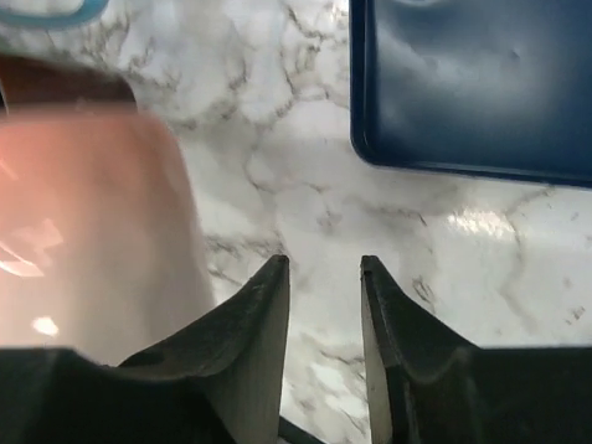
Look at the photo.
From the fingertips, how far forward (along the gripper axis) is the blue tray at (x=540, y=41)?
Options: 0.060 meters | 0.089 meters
0.089 meters
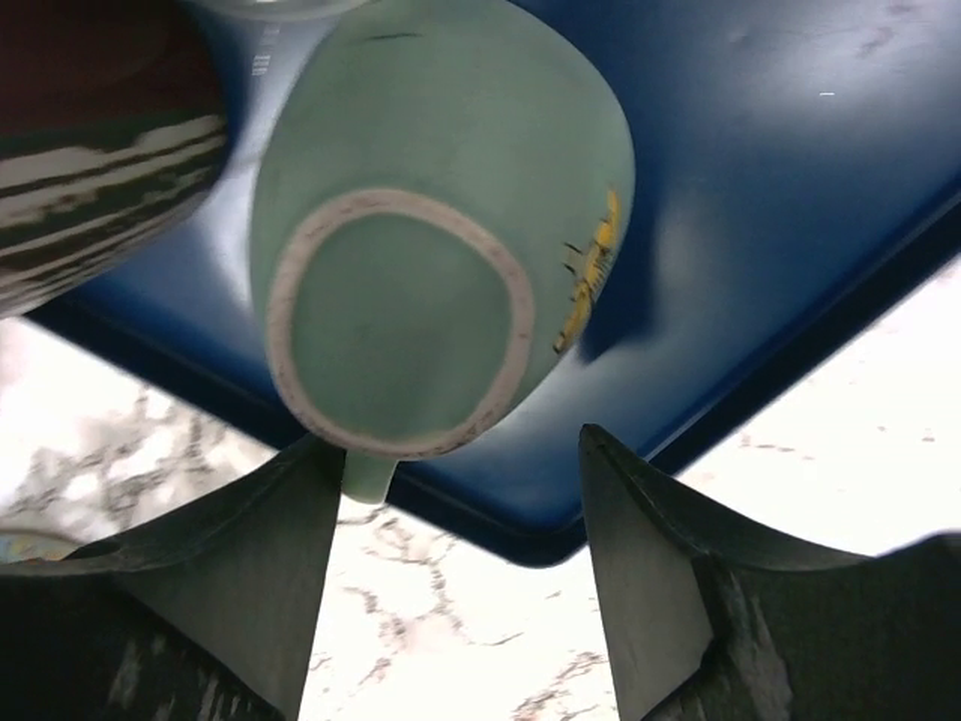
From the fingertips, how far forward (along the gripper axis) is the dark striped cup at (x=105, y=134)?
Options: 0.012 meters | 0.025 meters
0.012 meters
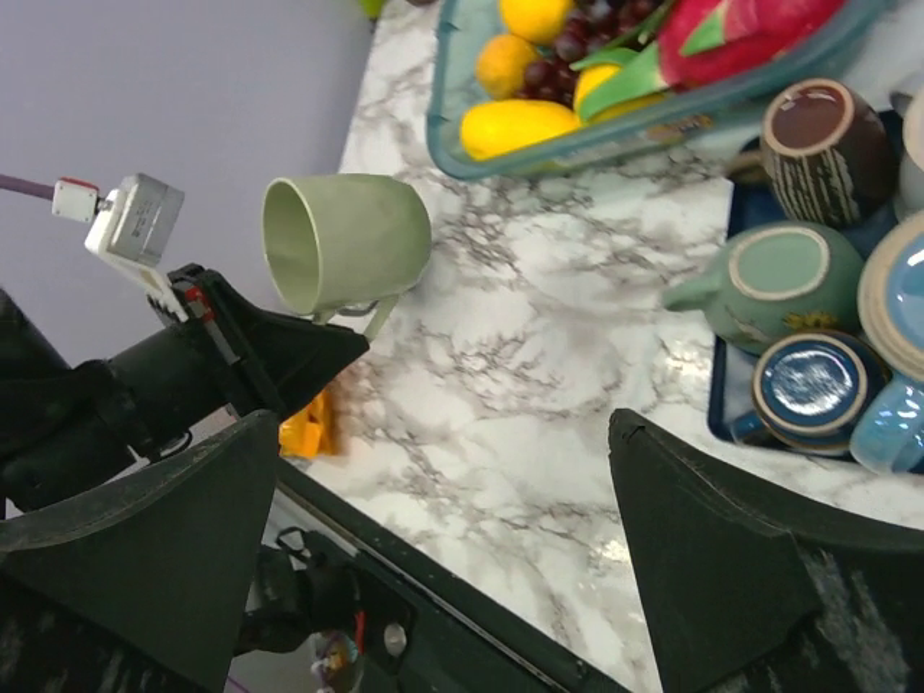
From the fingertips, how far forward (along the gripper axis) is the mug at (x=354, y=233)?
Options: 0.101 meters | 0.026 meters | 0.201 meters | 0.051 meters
0.201 meters
